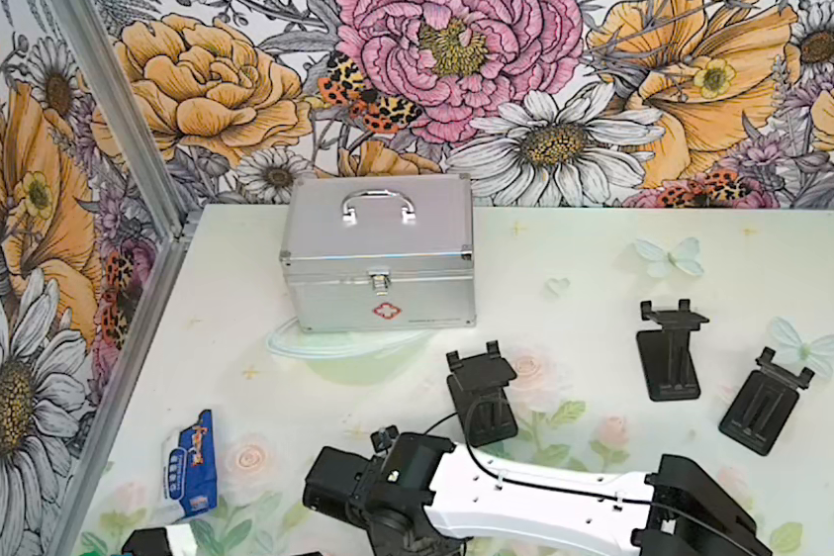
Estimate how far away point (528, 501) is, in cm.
57.3
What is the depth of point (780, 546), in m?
0.90
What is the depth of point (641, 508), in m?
0.54
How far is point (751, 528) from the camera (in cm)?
58.6
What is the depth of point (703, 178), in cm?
123.1
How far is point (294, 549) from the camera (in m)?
0.89
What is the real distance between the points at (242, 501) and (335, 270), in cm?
31.0
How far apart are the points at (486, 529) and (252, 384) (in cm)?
56.4
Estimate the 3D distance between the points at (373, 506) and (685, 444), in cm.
49.2
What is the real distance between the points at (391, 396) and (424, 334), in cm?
10.2
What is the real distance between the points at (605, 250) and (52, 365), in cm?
79.4
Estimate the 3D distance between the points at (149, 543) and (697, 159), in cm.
93.8
